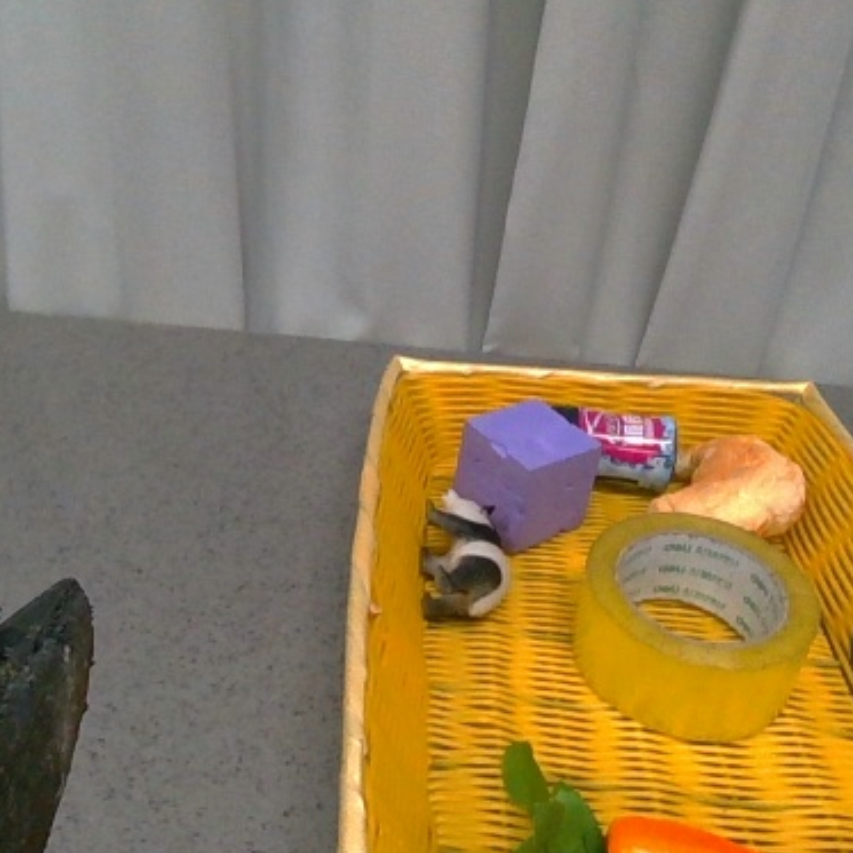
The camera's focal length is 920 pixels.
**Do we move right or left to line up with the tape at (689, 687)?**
Right.

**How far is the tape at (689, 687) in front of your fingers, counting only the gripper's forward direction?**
8.7 inches.

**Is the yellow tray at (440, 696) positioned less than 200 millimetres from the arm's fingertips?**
Nope.

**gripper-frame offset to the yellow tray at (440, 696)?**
0.7 inches to the right; 10.0 inches down; 9.5 inches forward.

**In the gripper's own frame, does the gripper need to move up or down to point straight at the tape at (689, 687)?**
Down.

